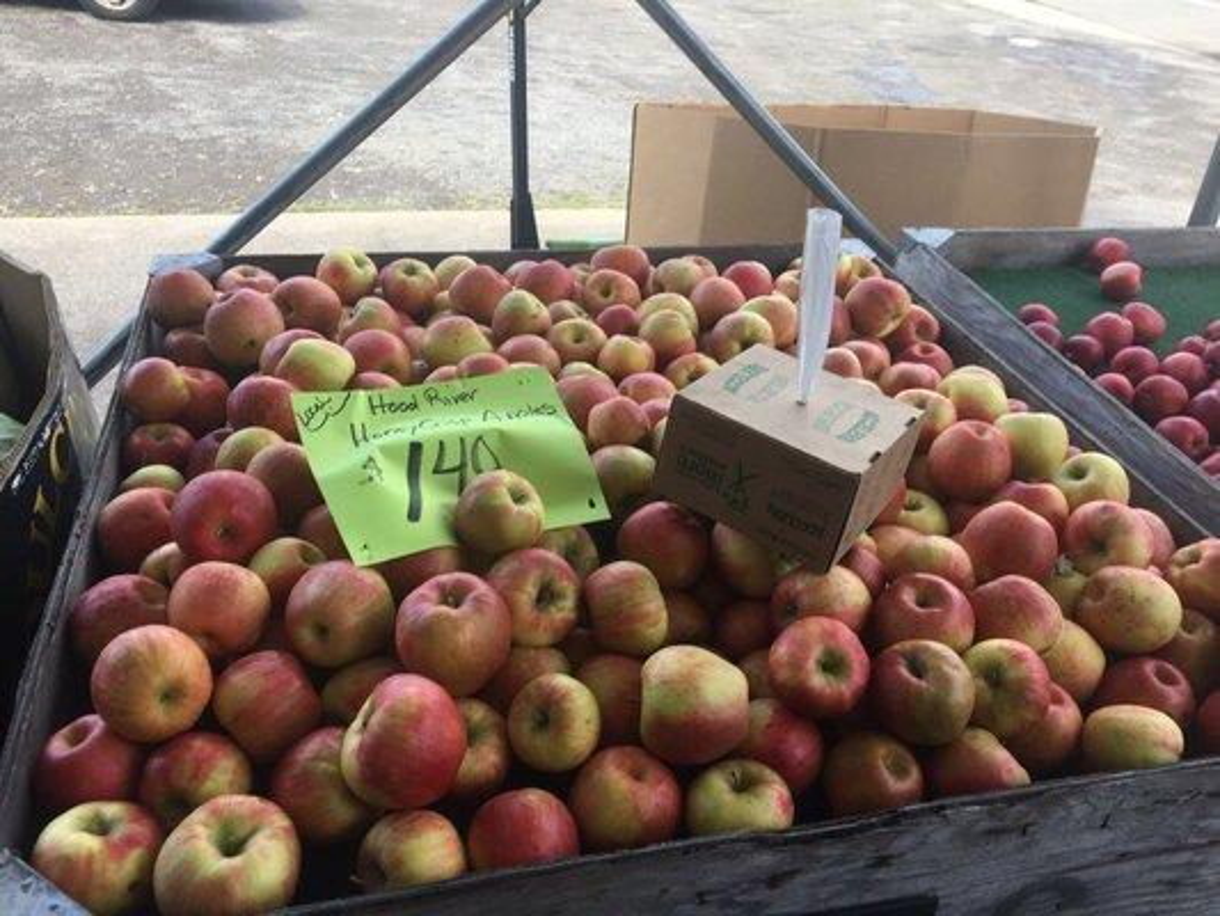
Q1. Does the yellow-green apple at (x=403, y=745) measure less than 0.05 m from side to side?
[1] Yes [2] No
A1. [2]

Q2. For this image, determine the depth of the yellow-green apple at (x=403, y=745).
[1] 1.029 m [2] 1.603 m [3] 2.496 m
A2. [1]

Q3. Give an estimate of the distance between the green paper sign at (x=440, y=456) and the yellow-green apple at (x=403, y=745).
[1] 0.274 m [2] 0.162 m
A3. [1]

